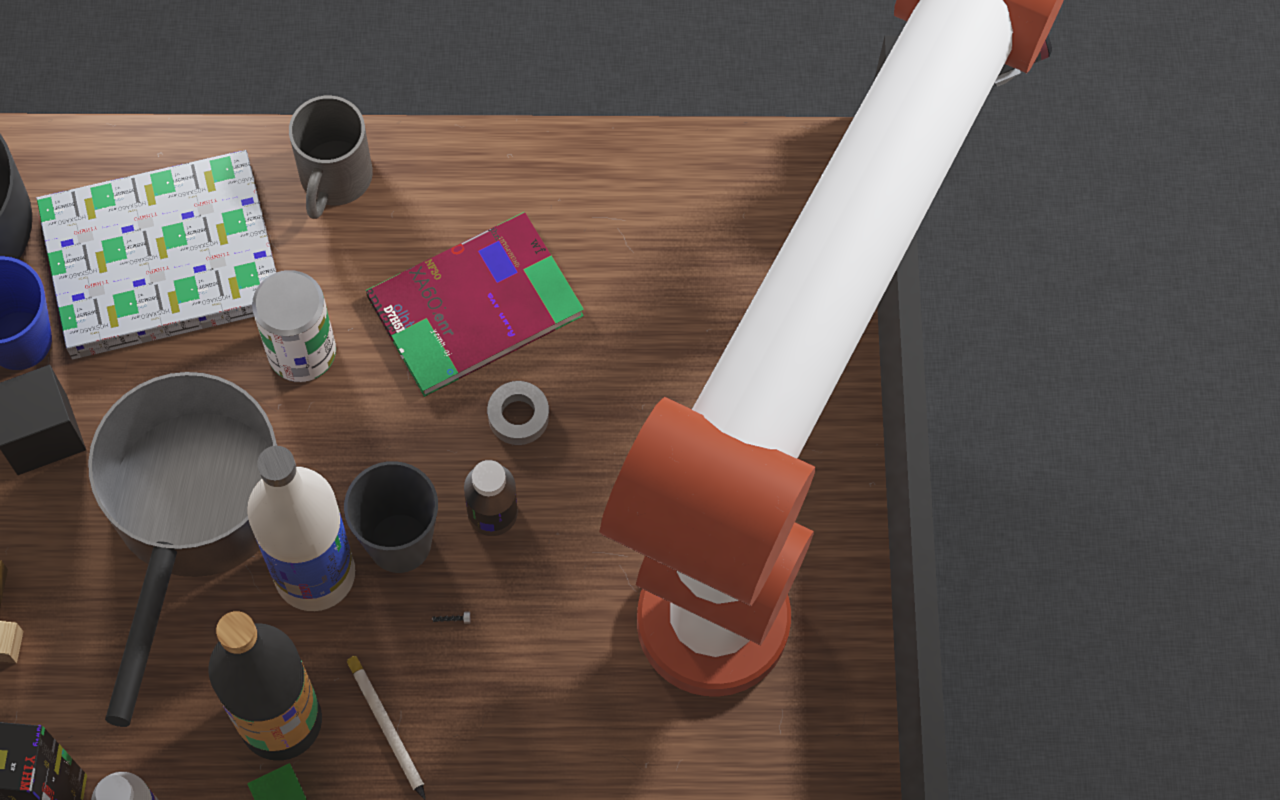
nearest pick (the cup at pixel (393,514), the surface at (986,126)) = cup at pixel (393,514)
depth to the bolt at pixel (454,618) (m) = 2.2
closest to lens, the pen at pixel (386,726) or the surface at (1015,135) = pen at pixel (386,726)
